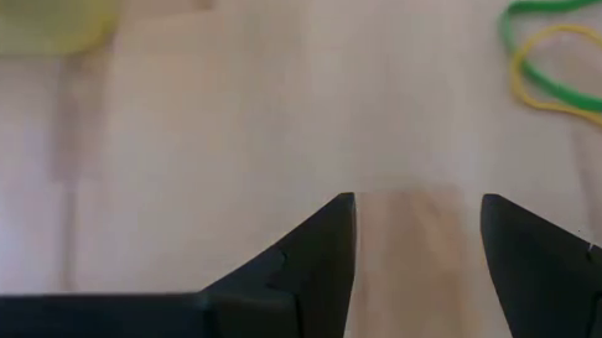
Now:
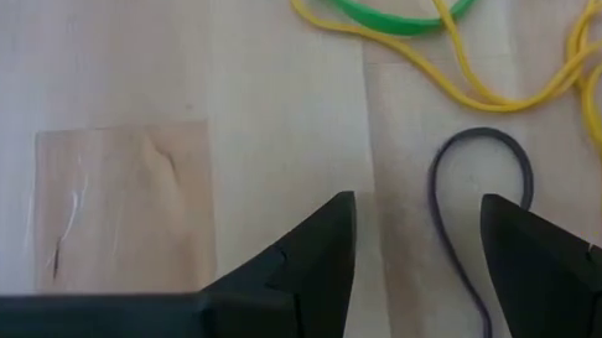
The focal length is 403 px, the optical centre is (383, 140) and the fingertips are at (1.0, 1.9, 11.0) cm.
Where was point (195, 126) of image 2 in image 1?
[451, 189]
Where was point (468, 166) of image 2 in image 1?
out of view
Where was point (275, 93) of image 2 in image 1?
[506, 161]
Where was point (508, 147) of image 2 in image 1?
out of view
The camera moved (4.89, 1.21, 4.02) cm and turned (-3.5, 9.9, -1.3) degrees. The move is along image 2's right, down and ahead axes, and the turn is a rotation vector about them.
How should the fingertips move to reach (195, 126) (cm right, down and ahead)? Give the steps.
Same point in image 1: (451, 189)
Lens distortion: small
Without the rotation = (451, 189) rotated by (3.5, -9.9, 1.3) degrees = (380, 164)
Disparity in x = 380 − 195 = 185 px
Pixels from centre = 380 − 383 = -3 px
Depth = (focal length × move right − pixels from centre × move ahead) ÷ disparity = (403 × 4.89 − (-3) × 4.02) ÷ 185 = (1970.67 − (-12.06)) ÷ 185 = 1982.73 ÷ 185 = 10.7 cm
Right of the camera = (x − centre x) × depth ÷ focal length = (195 − 383) × 10.7 ÷ 403 = -5.0 cm
Down from the camera = (y − centre y) × depth ÷ focal length = (126 − 140) × 10.7 ÷ 403 = -0.4 cm
From the fingertips = (right, down, depth) − fingertips = (-5.0, -0.4, 10.7) − (1.0, 1.9, 11.0) = (-6.0, -2.3, -0.3) cm
Between the fingers? no
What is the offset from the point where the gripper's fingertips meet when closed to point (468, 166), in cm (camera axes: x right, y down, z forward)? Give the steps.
Same point in image 1: out of view, so can't triangulate
Estimated depth ≈ 11.6 cm
Right of the camera = (x − centre x) × depth ÷ focal length = (468 − 383) × 11.6 ÷ 403 = 2.4 cm
Down from the camera = (y − centre y) × depth ÷ focal length = (166 − 140) × 11.6 ÷ 403 = 0.7 cm
From the fingertips = (right, down, depth) − fingertips = (2.4, 0.7, 11.6) − (1.0, 1.9, 11.0) = (1.4, -1.2, 0.6) cm
Between the fingers? maybe
